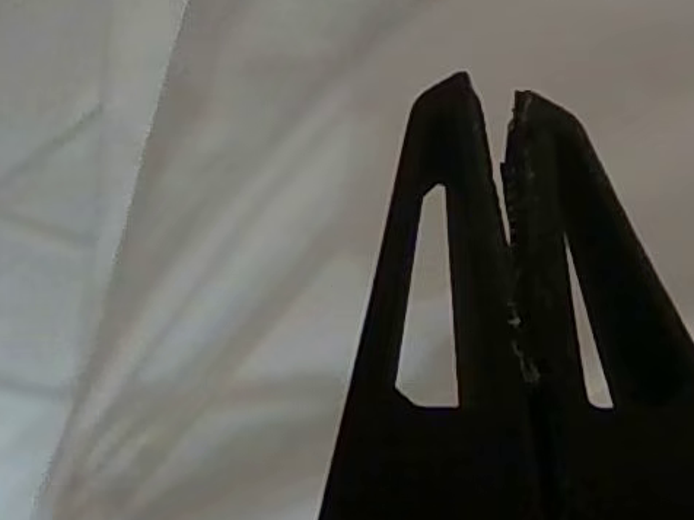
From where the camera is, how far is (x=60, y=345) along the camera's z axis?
1.387ft

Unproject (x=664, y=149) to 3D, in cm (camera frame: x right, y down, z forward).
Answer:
(9.1, -3.2, 26.1)

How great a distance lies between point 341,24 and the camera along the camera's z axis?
281 millimetres

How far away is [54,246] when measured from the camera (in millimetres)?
433

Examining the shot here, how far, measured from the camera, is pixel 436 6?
0.274 metres

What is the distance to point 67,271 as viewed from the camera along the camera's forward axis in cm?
42.7

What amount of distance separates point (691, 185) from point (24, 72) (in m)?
0.335

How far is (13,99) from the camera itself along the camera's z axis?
46.4cm

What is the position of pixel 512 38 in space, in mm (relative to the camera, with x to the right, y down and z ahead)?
(49, -66, 269)

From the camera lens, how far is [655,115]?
262 mm

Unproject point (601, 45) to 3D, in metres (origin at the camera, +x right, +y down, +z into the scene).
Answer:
(0.075, -0.063, 0.266)

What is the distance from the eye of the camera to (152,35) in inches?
13.04

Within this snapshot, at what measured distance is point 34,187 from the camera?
1.462ft
